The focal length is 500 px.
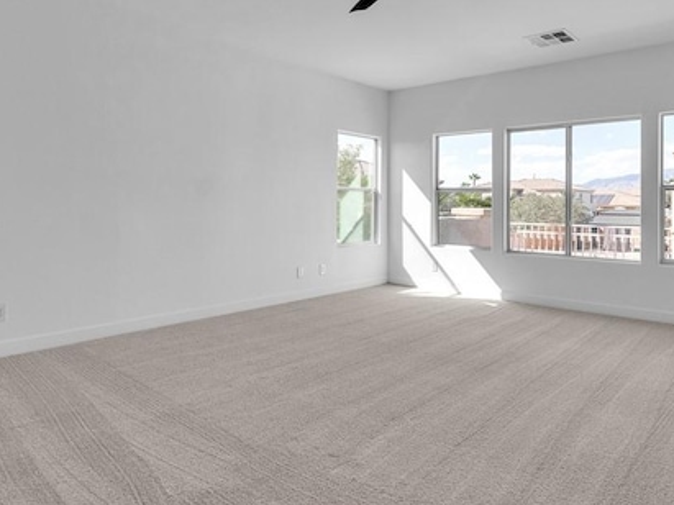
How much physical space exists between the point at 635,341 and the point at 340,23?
12.6ft

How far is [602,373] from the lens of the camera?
3.39 m

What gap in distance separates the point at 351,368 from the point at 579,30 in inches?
144

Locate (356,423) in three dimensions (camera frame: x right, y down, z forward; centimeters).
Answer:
(12, 91, 275)

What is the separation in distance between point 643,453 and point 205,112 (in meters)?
4.64

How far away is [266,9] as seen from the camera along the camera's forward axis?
13.7 feet

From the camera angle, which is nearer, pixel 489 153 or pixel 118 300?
pixel 118 300

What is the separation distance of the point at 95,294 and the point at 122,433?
2.11 m

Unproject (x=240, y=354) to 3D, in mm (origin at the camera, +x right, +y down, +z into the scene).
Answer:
(-733, 785, 4038)

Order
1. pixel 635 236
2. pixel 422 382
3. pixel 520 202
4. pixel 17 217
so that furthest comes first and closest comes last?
pixel 520 202, pixel 635 236, pixel 17 217, pixel 422 382

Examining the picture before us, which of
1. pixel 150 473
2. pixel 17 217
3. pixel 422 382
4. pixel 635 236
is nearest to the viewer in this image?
pixel 150 473

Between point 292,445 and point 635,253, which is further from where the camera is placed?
point 635,253

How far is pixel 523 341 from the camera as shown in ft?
13.8

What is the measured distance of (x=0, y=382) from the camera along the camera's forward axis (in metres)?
3.51

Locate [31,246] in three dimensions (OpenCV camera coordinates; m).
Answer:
(-2.35, -0.06, 4.13)

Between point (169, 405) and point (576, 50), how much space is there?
4922mm

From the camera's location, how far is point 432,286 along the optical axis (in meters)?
6.85

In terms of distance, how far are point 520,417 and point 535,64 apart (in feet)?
14.2

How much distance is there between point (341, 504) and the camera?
203 cm

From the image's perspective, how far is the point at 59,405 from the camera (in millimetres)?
3119

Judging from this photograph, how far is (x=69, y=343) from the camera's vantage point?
436 centimetres

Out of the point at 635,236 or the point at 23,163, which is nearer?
the point at 23,163

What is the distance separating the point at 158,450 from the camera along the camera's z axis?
2.54m
